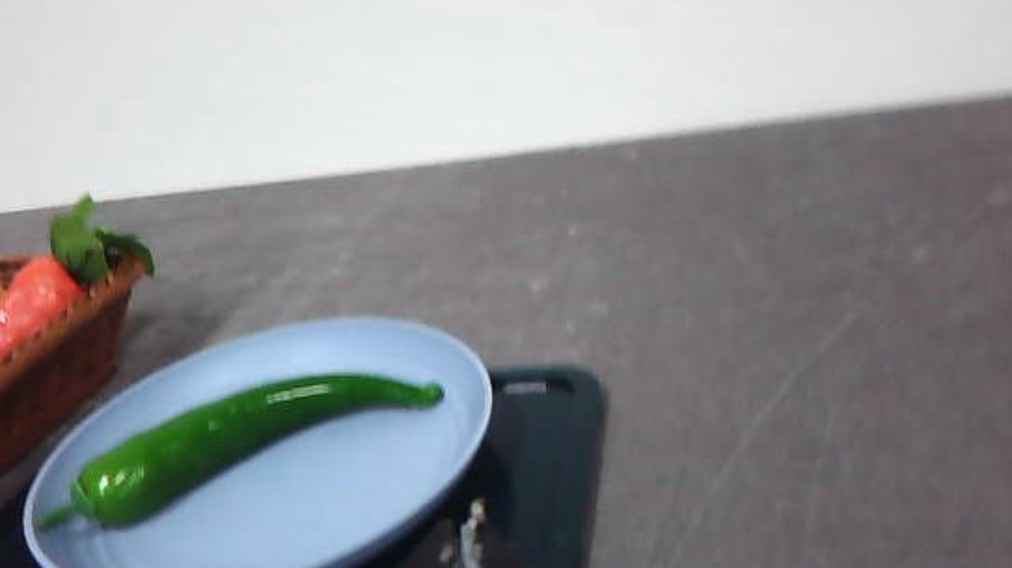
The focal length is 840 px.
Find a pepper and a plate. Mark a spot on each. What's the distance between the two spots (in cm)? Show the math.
Pepper: pixel (125, 485), depth ≈ 35.1 cm
Plate: pixel (325, 496), depth ≈ 35.9 cm
Difference across the image ≈ 8.2 cm
Depth difference = 35.9 − 35.1 = 0.8 cm
Total distance = √(difference across the image² + depth difference²) = √(8.2² + 0.8²) = 8.2 cm
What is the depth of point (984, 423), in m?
0.329
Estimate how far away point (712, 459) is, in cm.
34.1
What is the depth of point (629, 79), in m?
0.678
